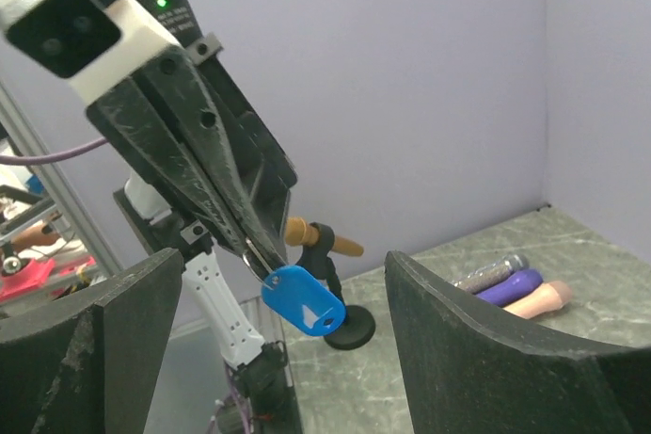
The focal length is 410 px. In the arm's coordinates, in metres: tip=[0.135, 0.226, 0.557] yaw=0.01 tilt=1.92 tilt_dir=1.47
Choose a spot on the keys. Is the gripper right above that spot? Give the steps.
Keys: pixel (302, 301)
Where the gripper would land: (306, 323)
Error right in the picture ≈ 0.000 m
Error up in the picture ≈ 0.006 m
Picture right, in the arm's axes = (cos(yaw), sin(yaw)) = (cos(0.01), sin(0.01)) = (1.000, 0.010)
Picture up, in the arm's axes = (-sin(yaw), cos(yaw)) = (-0.010, 1.000)
Move = error right × picture right + error up × picture up = 0.000 × (1.000, 0.010) + 0.006 × (-0.010, 1.000) = (0.000, 0.006) m
Goal = tip + move = (0.135, 0.226) + (0.000, 0.006) = (0.135, 0.232) m
Length of the move = √(0.000² + 0.006²) = 0.006 m
Lined up (within 0.02 m)? 0.006 < 0.02, so yes
